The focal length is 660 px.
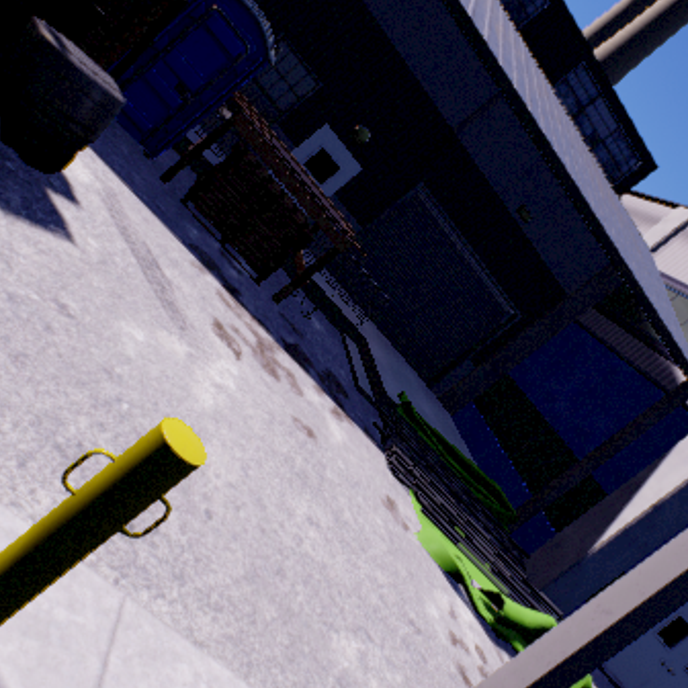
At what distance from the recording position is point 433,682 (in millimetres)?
6408

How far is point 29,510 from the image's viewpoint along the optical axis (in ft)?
11.9

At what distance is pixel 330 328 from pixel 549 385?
278 inches

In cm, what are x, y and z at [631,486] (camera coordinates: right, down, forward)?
(610, 297, 1339)

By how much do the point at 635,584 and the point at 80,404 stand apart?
3.65m

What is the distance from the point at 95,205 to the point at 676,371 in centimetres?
1336

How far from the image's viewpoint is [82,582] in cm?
338

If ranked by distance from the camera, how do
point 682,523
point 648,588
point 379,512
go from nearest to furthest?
point 648,588, point 379,512, point 682,523

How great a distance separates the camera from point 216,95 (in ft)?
36.1

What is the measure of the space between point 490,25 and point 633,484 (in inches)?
383

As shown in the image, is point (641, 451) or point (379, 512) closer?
point (379, 512)

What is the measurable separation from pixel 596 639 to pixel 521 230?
53.6 ft

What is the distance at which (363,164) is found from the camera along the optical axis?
56.0 feet

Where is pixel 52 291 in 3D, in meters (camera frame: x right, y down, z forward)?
(-2.28, -0.43, 5.42)

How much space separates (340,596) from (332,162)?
43.0 feet

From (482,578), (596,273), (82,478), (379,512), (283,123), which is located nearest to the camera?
(82,478)

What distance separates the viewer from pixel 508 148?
17238 millimetres

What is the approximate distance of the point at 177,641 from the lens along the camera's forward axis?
143 inches

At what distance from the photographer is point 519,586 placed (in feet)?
38.6

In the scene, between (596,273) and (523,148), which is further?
(596,273)

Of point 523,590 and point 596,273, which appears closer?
point 523,590

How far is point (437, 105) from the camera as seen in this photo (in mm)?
16672

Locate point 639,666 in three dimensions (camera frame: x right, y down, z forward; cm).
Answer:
(684, 736, 1473)
